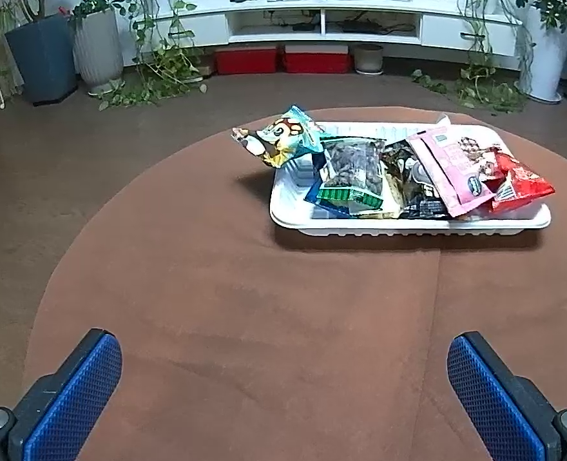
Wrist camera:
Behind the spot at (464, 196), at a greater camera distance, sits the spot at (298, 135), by 76mm.
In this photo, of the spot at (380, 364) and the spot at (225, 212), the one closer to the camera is the spot at (380, 364).
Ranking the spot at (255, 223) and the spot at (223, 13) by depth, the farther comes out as the spot at (223, 13).
